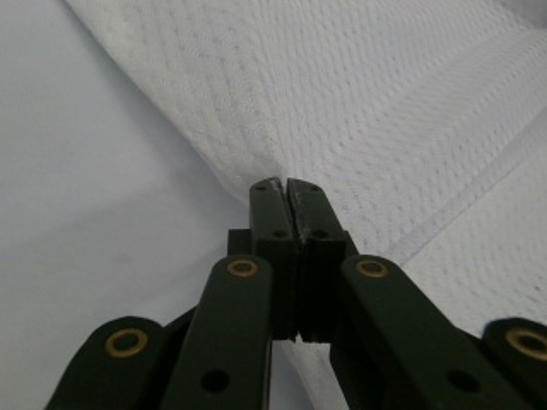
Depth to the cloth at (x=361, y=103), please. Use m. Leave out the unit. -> 0.172
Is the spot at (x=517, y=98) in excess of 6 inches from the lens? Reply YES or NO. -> YES.
